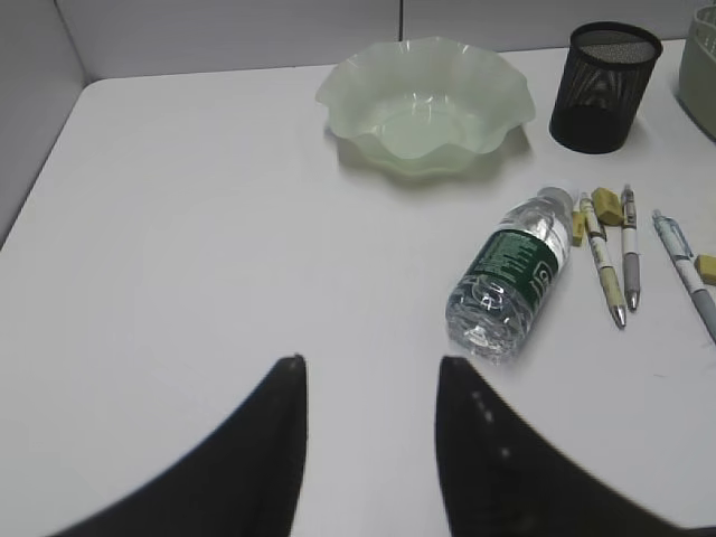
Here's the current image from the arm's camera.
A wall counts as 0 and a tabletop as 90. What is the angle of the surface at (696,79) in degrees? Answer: 10
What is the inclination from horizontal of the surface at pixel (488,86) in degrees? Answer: 57
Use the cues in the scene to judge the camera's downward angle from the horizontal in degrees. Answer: 49
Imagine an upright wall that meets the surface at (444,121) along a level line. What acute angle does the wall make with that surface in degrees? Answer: 90
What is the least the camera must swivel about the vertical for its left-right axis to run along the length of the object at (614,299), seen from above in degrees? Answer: 86
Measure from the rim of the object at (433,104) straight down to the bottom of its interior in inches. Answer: 2.0
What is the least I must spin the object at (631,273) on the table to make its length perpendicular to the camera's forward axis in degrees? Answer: 73
